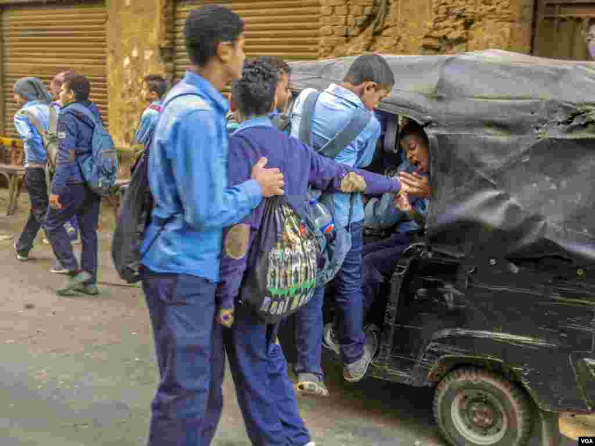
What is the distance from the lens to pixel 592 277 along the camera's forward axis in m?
3.52

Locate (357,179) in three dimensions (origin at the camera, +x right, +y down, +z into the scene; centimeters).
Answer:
(30, -22, 388)

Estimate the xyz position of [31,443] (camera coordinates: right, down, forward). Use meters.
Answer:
(-1.37, 1.14, 3.95)

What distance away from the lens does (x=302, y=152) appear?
346cm

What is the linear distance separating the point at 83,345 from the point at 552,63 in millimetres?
3639

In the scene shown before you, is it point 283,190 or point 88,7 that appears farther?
point 88,7

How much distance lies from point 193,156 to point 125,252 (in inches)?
20.3

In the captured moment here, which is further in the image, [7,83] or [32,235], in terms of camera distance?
[7,83]

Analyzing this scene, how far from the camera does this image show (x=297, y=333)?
4176mm

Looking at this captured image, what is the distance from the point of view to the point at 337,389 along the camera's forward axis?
486cm

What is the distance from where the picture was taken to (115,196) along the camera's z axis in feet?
31.8

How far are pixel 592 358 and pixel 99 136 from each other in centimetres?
456

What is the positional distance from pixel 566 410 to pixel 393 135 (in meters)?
2.05

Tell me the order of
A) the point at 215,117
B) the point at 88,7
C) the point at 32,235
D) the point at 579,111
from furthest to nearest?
the point at 88,7
the point at 32,235
the point at 579,111
the point at 215,117

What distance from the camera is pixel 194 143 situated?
9.27ft

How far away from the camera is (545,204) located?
3.57 m

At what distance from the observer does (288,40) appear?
895cm

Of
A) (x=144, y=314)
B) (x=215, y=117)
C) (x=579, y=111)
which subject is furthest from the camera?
(x=144, y=314)

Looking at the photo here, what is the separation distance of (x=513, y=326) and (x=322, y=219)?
1.07 metres

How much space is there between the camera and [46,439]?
158 inches

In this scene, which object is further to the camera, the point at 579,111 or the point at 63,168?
the point at 63,168

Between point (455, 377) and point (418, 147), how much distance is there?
132 cm

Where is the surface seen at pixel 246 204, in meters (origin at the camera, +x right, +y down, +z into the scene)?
(-0.20, -0.07, 2.98)
